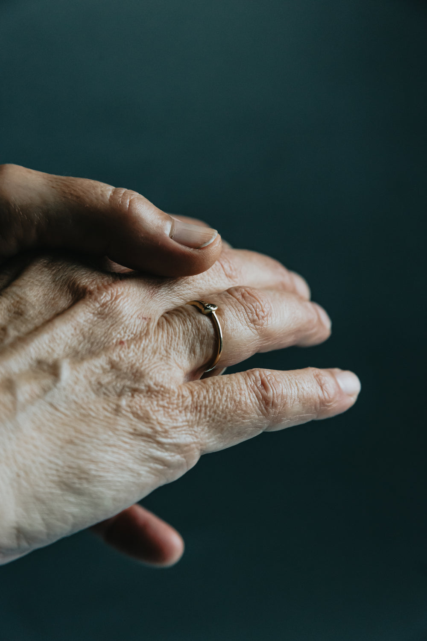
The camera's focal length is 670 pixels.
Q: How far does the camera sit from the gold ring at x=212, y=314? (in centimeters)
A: About 19.4 cm.
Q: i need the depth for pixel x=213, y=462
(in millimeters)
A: About 234 mm.
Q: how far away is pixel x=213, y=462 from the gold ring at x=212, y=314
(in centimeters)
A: About 6.5 cm.
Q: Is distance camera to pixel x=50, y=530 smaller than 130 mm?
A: No.
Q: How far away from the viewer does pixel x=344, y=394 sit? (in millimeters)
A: About 202 mm.
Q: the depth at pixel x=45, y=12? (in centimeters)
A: About 24.2 cm.
